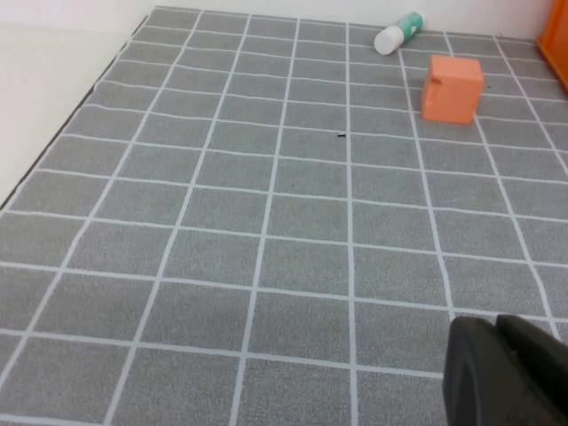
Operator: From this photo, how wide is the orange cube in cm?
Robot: about 4.0 cm
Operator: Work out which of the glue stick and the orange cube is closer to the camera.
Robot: the orange cube
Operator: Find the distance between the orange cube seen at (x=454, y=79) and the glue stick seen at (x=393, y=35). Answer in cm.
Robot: about 12.7 cm
